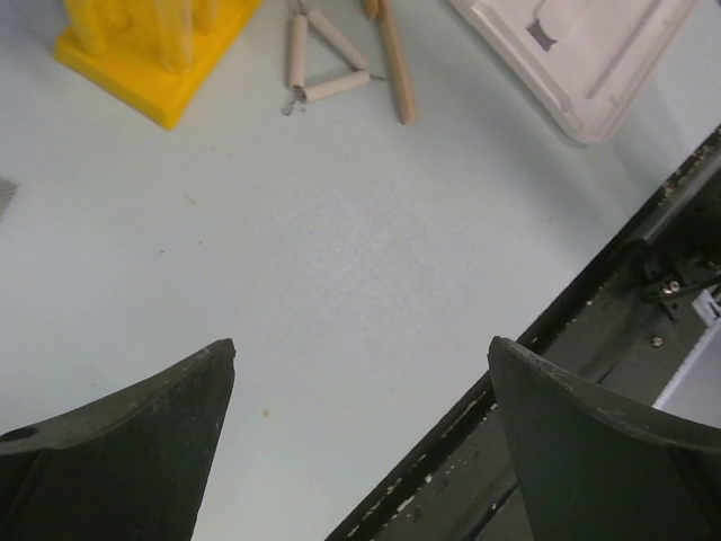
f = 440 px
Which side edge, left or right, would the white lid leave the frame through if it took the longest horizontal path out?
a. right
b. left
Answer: b. left
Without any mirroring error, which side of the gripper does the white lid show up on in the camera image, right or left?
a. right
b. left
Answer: a. right
